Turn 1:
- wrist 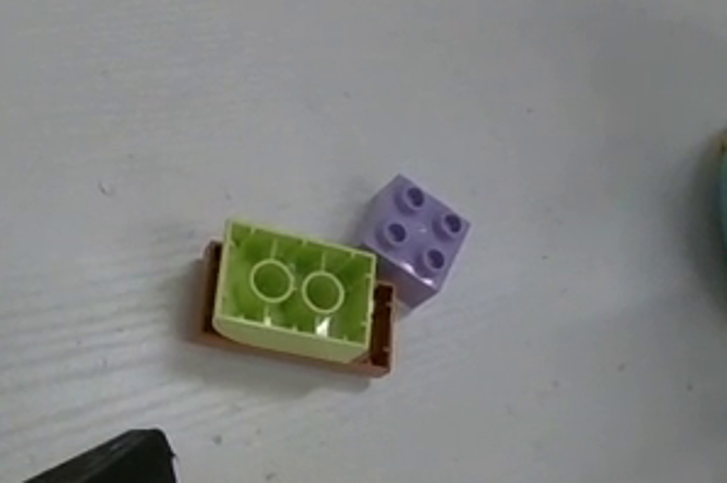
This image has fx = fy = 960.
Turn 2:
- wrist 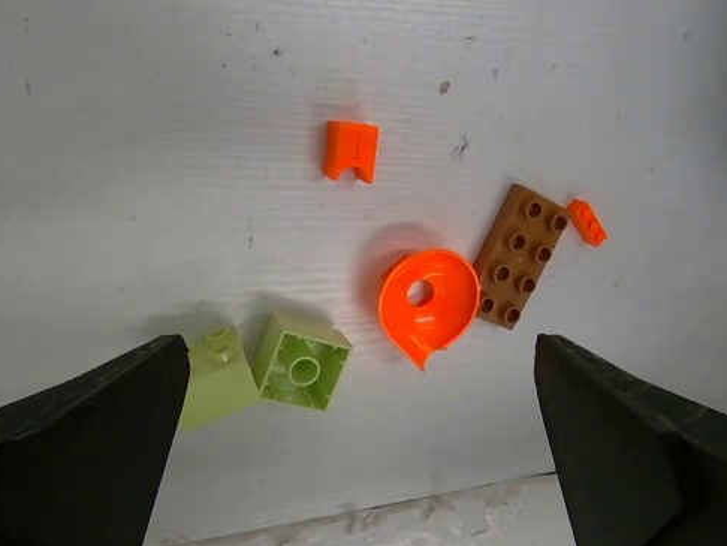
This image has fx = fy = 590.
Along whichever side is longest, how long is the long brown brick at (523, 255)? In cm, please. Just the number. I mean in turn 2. 6.2
